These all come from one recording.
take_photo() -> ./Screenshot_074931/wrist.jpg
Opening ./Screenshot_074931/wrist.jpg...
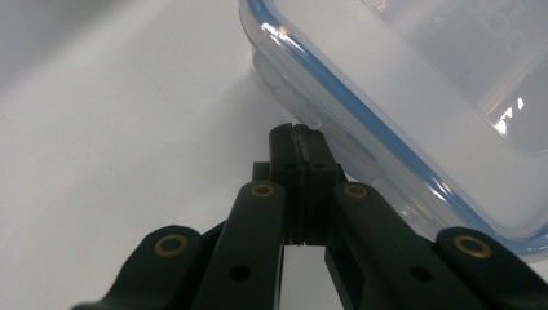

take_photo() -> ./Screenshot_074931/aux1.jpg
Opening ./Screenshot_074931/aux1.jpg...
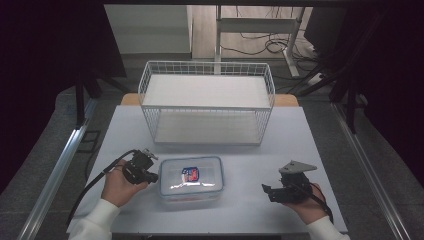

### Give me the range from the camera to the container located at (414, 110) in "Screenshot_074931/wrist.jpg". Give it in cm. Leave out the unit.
15.0

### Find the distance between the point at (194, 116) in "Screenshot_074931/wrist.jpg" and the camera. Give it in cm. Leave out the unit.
13.9

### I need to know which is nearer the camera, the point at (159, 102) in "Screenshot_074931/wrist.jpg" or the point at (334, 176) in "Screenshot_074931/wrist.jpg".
point at (334, 176) in "Screenshot_074931/wrist.jpg"

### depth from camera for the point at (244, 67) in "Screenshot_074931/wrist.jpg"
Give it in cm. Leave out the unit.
14.3

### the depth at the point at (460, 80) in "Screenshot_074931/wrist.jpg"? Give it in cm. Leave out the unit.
15.4

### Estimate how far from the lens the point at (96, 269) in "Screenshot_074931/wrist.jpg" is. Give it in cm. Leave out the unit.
12.9

